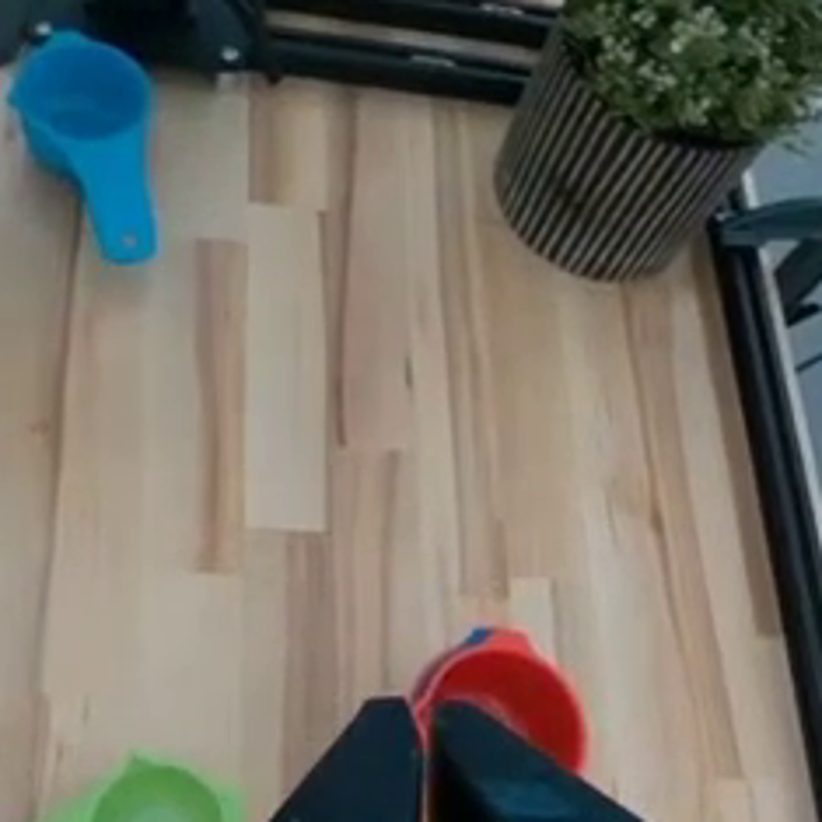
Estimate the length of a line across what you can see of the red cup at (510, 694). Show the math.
Actual size ≈ 7.2 cm
Edges: (424, 676), (582, 709)
Size in the image = √((582 − 424)² + (709 − 676)²) = 161 px
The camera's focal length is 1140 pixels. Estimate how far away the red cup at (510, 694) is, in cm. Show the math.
Depth = focal length × actual size / size in the image = 1140 × 7.2 / 161 = 51.0 cm
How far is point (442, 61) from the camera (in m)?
0.715
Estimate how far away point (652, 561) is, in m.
0.619
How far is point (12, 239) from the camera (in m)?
0.615
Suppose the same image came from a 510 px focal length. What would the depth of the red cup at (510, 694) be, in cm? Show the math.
Depth = focal length × actual size / size in the image = 510 × 7.2 / 161 = 22.8 cm
